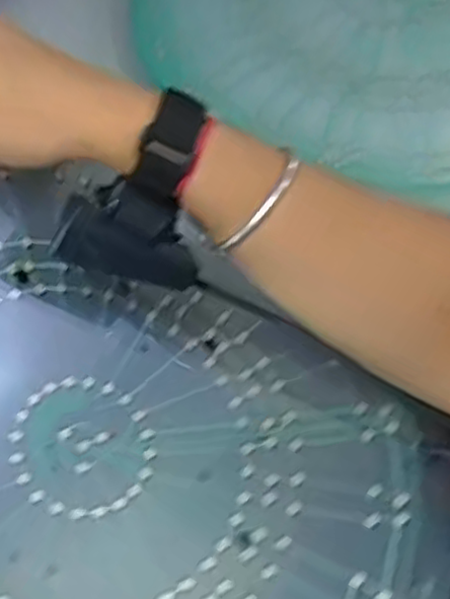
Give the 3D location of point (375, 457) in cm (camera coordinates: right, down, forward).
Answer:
(7.7, 8.3, 37.3)

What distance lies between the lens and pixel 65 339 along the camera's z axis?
369 millimetres

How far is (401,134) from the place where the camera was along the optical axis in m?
0.47

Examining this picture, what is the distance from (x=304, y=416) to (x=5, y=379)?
0.526 feet

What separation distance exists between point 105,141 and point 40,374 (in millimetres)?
118

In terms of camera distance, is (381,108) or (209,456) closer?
(209,456)

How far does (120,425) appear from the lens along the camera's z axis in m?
0.36

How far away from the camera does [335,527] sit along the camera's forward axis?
13.82 inches

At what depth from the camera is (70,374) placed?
0.36m

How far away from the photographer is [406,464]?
14.57 inches

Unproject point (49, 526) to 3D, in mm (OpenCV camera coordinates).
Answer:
(-85, 111, 326)

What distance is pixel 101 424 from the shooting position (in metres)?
0.36

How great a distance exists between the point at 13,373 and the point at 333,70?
0.29 m

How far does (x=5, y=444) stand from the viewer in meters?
0.33

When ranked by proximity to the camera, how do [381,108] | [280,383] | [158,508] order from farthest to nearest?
[381,108]
[280,383]
[158,508]

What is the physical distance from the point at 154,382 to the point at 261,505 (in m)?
0.09

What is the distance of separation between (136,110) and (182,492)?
7.31 inches

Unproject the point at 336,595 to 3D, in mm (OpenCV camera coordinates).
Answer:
(54, 141, 330)

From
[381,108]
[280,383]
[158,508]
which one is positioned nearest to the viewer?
[158,508]

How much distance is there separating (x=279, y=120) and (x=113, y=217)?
0.17 m

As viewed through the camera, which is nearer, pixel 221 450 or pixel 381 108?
pixel 221 450

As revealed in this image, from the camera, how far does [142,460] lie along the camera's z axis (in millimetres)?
357
